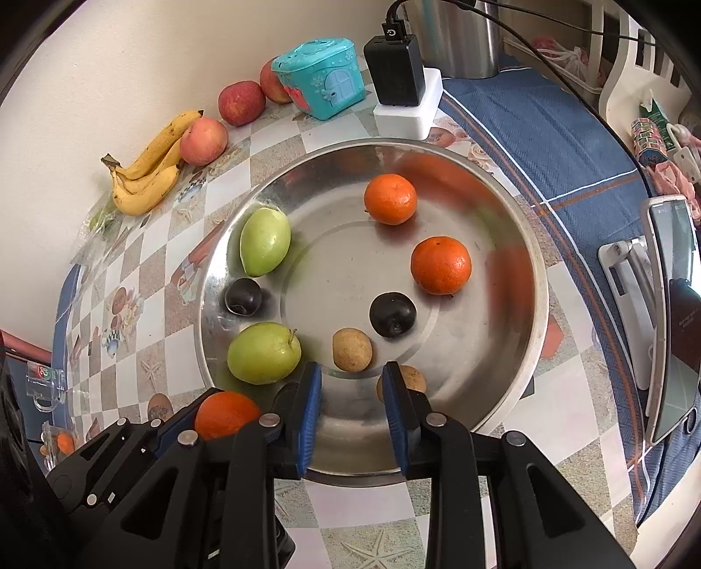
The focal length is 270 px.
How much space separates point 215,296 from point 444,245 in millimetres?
164

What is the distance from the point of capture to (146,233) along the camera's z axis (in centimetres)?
29.7

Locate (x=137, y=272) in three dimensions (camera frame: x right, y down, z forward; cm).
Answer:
(-28.6, -3.9, 27.9)

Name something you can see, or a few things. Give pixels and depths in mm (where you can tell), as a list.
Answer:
- black charger (401, 94): 176 mm
- teal toy house box (322, 77): 201 mm
- round steel tray (522, 245): 126 mm
- stand (632, 316)

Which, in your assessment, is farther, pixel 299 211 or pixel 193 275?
pixel 193 275

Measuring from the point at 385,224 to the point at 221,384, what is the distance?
0.525 ft

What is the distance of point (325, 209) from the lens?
20.8cm

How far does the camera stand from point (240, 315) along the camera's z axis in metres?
0.195

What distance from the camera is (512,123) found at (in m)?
0.186

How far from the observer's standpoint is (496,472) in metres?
0.058

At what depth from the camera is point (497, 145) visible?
0.602 ft

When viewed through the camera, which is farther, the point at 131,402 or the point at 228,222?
the point at 131,402

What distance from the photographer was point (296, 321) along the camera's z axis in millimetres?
186

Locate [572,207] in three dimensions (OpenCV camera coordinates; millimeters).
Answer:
(176, -74, 148)

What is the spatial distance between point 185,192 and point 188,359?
0.757ft

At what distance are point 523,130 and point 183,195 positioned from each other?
1.339 feet

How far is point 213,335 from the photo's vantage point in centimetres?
17.7

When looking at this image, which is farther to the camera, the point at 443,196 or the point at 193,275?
the point at 193,275
